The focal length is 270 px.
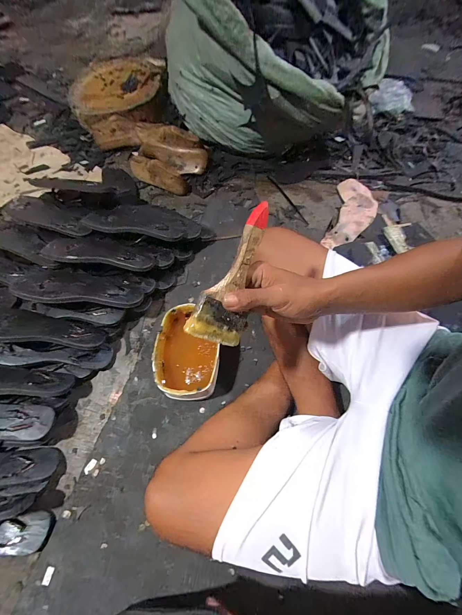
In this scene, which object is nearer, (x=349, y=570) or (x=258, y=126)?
(x=349, y=570)

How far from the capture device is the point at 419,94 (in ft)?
3.957

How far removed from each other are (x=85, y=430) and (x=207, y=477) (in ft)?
1.046

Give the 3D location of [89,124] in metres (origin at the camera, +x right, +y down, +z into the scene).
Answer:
(-0.466, -0.602, 0.881)

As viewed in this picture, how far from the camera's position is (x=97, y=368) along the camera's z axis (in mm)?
611

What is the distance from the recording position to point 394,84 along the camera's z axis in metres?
1.180

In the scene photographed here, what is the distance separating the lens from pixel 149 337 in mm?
666

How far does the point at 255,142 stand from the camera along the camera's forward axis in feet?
2.774

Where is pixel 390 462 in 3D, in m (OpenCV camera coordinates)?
(0.214, 0.209, 0.361)

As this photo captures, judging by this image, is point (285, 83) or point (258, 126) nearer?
point (285, 83)

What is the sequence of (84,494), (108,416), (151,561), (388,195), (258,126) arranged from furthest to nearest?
(388,195)
(258,126)
(108,416)
(84,494)
(151,561)

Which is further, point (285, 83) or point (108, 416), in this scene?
point (285, 83)

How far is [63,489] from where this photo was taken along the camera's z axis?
532 mm

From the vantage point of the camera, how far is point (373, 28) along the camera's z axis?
840 millimetres

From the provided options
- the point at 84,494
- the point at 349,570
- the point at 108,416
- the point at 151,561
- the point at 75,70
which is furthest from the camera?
the point at 75,70

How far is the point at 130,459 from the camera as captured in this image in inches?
21.37

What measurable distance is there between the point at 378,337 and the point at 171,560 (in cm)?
52.7

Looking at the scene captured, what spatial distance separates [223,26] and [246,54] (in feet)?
0.218

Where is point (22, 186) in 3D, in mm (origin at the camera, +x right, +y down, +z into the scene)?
(-675, -394, 869)

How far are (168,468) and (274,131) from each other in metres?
0.905

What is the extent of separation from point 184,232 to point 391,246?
55.6cm

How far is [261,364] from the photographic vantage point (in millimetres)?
638

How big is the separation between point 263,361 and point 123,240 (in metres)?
0.444
